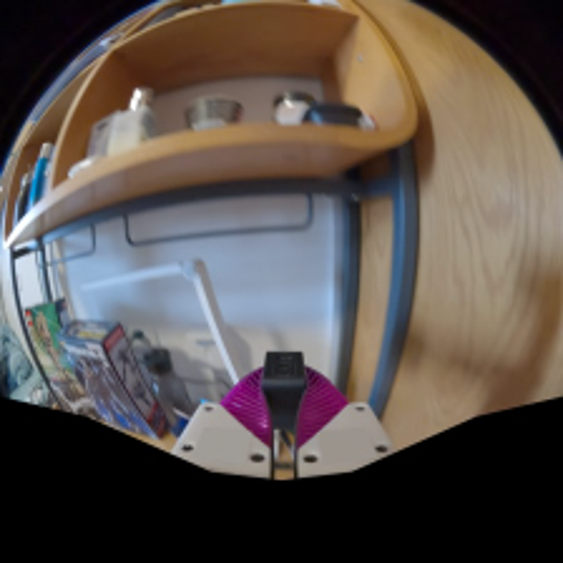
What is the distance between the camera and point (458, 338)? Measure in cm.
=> Around 16.8 cm.
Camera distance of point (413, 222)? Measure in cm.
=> Around 22.6 cm.
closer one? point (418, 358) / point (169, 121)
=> Point (418, 358).
